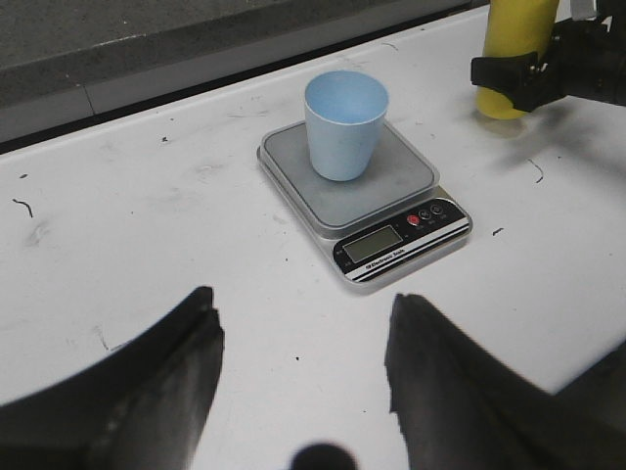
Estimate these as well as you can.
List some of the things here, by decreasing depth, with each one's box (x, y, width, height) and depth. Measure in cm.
light blue cup: [305, 70, 84, 111], 46.2 cm
silver digital kitchen scale: [257, 122, 214, 168], 45.3 cm

